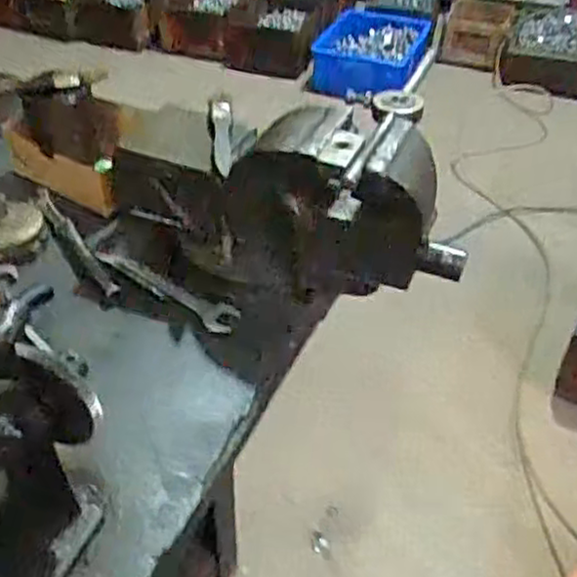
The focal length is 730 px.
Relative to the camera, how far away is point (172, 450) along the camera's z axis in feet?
1.81

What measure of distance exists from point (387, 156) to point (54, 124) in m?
0.41

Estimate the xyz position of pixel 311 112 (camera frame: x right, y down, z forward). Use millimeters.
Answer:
(21, -158, 656)

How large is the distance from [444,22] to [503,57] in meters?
0.23

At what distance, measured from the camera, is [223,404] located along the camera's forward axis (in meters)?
0.59

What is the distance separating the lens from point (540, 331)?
1834 millimetres

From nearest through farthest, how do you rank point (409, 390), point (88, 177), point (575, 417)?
point (88, 177) < point (575, 417) < point (409, 390)

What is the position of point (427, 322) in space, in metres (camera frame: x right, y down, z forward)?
(0.330, 0.081, 1.754)

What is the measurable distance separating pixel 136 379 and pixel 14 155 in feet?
1.14

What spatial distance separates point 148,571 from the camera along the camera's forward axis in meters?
0.47

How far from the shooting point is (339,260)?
65.4cm

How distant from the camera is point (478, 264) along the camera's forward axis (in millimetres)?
1841

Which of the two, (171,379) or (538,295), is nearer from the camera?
(171,379)

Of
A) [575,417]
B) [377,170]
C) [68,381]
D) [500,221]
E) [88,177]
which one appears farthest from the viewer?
[500,221]

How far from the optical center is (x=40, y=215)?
72.6cm

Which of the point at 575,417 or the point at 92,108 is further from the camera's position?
the point at 575,417

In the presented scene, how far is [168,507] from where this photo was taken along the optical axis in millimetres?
513

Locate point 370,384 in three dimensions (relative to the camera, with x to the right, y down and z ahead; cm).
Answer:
(19.1, 22.4, 171.9)

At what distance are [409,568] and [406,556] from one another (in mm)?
19

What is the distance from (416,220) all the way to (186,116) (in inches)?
12.19

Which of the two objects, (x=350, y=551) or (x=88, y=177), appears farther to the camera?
(x=350, y=551)

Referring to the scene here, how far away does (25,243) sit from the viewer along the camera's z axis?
2.343ft

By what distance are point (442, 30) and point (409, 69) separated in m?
0.17
